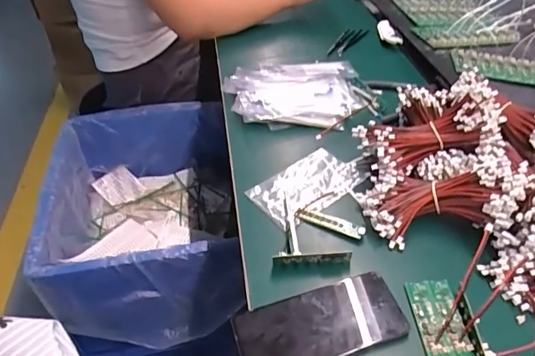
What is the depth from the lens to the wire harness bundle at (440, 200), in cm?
49.0
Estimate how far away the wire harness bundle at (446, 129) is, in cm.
53.2
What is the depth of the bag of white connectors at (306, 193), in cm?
55.5
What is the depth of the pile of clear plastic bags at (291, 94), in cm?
70.6
